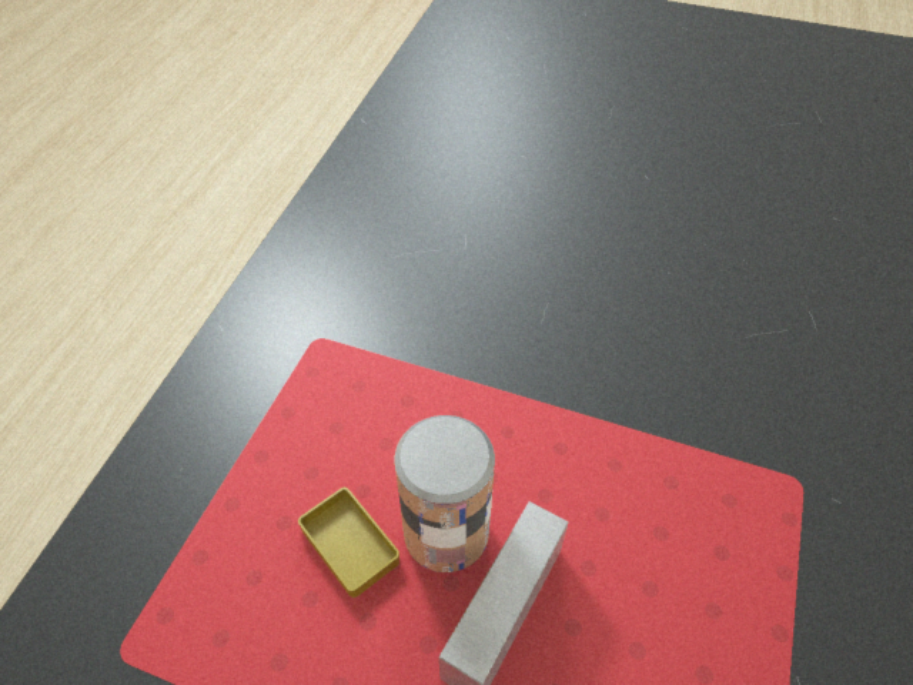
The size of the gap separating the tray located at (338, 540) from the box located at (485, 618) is 7 centimetres.
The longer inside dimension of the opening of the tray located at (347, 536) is 7 centimetres.
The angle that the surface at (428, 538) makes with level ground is 90°.
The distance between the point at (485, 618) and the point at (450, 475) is 10 centimetres.
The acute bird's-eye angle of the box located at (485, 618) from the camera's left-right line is 59°.
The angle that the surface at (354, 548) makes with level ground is 0°.
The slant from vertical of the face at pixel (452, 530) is 0°.
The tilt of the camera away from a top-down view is 39°.
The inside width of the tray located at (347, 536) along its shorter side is 4 centimetres.
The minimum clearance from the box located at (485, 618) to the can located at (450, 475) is 2 centimetres.
